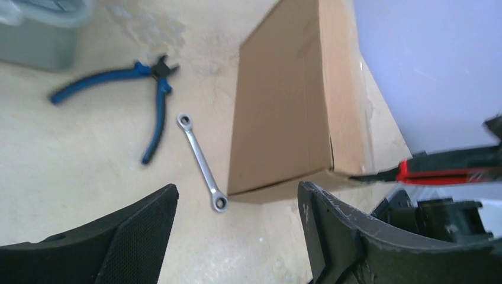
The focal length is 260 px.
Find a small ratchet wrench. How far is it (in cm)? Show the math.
Location: (218, 198)
Opposite edges: (183, 113), (223, 211)
Apparent span = √((223 − 183)² + (211 − 113)²) = 106 px
Actual span ≈ 14.1 cm
Distance from the camera = focal length × actual span / apparent span = 260 × 14.1 / 106 = 34.6 cm
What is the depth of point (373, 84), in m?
0.67
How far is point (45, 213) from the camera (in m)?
0.24
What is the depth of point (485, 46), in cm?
54.3
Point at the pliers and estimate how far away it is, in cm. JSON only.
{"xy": [157, 71], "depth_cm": 32.6}
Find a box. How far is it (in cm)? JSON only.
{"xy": [302, 137], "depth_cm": 24.2}
